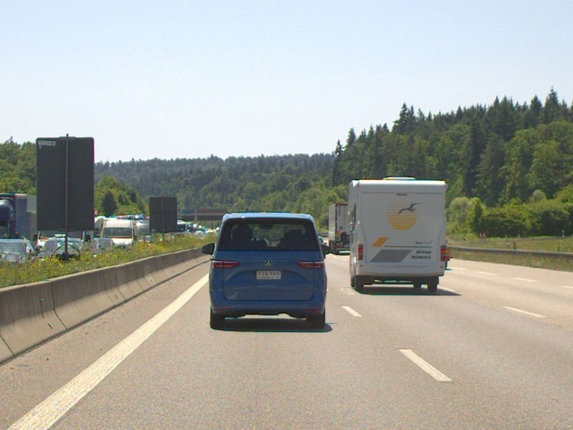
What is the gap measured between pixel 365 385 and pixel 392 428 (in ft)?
14.9

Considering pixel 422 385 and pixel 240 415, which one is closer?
pixel 240 415

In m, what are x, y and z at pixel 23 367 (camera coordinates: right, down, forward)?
(-2.98, 1.71, 23.34)

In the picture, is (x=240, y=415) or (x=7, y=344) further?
(x=7, y=344)

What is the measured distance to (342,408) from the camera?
18.0 meters

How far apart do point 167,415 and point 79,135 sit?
92.1ft

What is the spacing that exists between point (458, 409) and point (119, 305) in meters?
21.6

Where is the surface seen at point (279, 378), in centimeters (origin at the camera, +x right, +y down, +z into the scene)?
(-8, 171, 2162)

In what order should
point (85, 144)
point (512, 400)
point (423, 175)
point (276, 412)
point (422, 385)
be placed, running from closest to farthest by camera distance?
point (276, 412)
point (512, 400)
point (422, 385)
point (85, 144)
point (423, 175)

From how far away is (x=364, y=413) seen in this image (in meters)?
17.5

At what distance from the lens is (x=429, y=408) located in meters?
18.1

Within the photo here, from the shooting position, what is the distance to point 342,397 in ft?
63.5

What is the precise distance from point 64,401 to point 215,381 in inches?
123

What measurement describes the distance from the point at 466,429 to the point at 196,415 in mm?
2318

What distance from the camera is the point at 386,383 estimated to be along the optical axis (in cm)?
2118

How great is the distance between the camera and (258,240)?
103 feet

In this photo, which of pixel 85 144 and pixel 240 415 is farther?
pixel 85 144

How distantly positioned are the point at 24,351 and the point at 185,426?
8.24 m

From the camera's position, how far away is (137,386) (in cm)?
2041

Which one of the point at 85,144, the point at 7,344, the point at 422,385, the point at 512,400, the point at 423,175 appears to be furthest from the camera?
the point at 423,175

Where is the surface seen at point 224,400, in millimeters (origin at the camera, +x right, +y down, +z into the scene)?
(-562, 1665, 18638)

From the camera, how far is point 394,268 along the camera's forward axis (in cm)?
5259

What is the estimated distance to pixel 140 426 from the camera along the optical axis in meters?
16.1
